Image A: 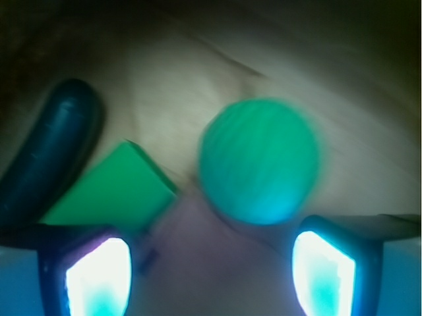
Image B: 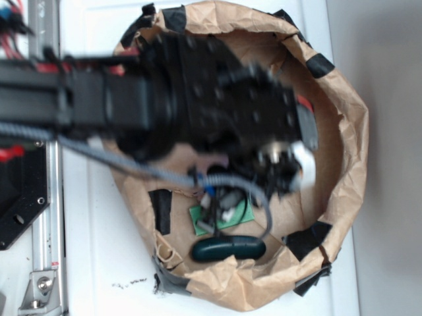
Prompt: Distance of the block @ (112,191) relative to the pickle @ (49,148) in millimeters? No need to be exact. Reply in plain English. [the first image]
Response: The distance is about 33mm.

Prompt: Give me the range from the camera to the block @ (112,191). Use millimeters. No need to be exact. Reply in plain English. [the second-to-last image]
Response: 85mm from the camera.

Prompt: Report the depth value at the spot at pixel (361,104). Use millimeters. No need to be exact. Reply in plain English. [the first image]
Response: Depth: 95mm.

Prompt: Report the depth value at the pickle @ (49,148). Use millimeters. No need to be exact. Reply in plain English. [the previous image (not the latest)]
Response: That's 87mm.

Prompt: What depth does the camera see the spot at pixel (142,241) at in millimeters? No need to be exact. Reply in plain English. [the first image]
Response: 98mm or so.

